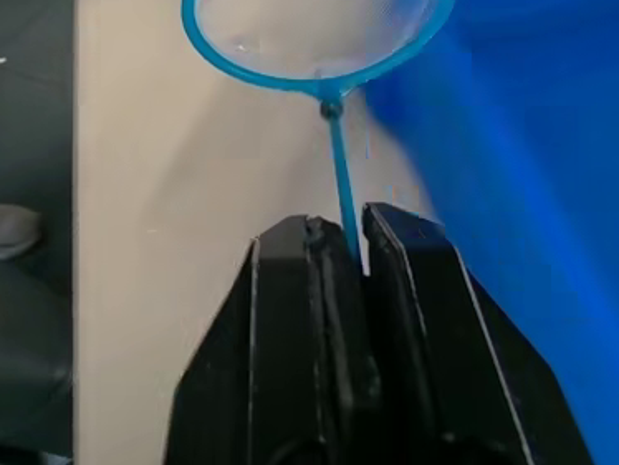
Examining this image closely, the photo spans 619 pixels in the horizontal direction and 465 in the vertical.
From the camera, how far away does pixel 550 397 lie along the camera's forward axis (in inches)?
2.48

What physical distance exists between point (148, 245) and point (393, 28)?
0.437ft

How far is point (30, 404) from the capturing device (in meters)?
0.434

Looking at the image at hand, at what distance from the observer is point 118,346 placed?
228 mm

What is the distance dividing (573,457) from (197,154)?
0.237 m

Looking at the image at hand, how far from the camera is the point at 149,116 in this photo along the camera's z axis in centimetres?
29.4

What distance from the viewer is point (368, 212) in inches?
3.49

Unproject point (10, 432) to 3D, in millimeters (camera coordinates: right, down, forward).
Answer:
(-199, 133, 442)

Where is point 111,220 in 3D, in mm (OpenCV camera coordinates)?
(-79, -5, 260)

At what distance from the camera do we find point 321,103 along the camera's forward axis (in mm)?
163

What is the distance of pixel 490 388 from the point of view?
62mm

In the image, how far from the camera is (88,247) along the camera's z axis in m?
0.251

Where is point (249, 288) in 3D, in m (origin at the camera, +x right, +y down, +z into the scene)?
(-0.007, 0.006, 0.072)

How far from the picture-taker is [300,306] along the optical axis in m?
0.068

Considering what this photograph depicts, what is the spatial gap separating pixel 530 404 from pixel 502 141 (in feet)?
0.445
